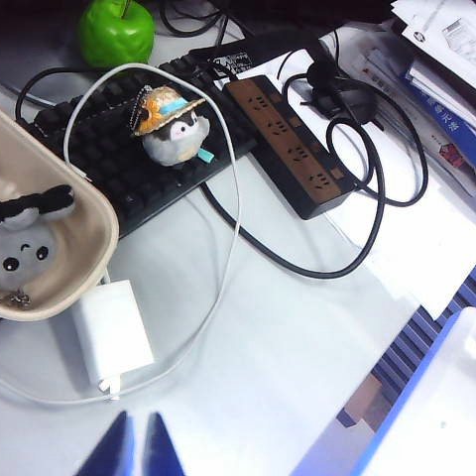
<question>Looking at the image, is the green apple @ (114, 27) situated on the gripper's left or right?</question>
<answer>Left</answer>
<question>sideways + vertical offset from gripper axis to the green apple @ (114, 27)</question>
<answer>6.5 cm left, 4.5 cm up</answer>
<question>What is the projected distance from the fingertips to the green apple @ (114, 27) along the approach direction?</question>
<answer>Approximately 43.8 cm</answer>
